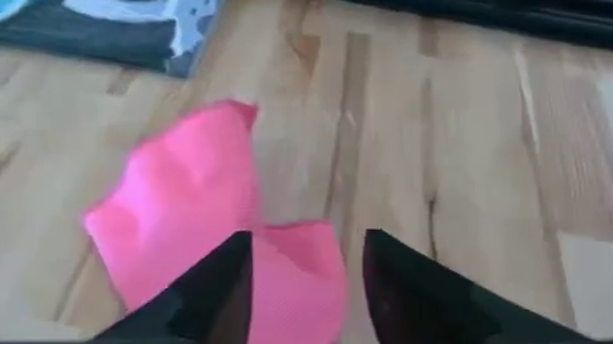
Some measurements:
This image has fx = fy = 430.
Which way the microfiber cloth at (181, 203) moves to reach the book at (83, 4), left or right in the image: left.
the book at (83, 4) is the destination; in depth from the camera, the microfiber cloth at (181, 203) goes farther
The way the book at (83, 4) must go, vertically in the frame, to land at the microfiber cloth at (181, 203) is down.
